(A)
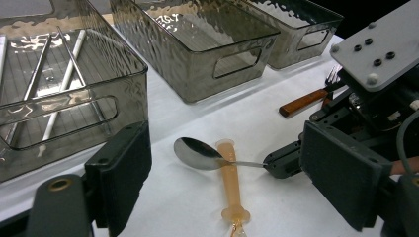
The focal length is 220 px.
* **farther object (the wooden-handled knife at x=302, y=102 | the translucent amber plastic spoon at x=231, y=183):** the wooden-handled knife
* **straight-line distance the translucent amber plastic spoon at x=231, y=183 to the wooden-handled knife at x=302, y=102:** 0.176 m
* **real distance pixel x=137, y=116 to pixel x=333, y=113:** 0.192 m
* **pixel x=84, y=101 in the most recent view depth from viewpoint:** 0.174 m
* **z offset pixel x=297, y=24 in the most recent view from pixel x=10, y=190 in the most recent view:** 0.286 m
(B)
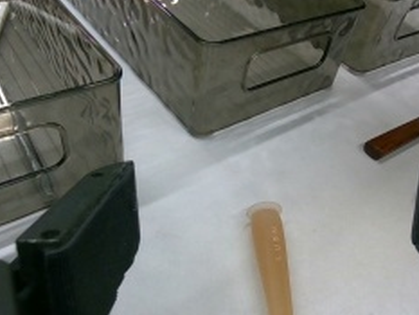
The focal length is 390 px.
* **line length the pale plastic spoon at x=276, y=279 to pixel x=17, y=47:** 0.277 m
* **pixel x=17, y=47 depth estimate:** 0.331 m
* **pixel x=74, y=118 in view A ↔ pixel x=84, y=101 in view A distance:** 0.079 m
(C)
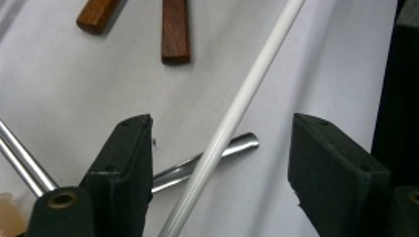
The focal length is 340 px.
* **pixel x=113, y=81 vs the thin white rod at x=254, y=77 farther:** pixel x=113, y=81
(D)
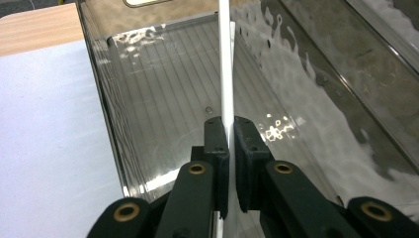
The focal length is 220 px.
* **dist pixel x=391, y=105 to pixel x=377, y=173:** 0.066 m
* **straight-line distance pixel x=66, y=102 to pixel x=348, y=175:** 0.254 m
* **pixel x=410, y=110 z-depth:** 0.161 m
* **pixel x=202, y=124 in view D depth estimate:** 0.204 m
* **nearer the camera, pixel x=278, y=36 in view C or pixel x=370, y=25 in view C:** pixel x=278, y=36 in view C
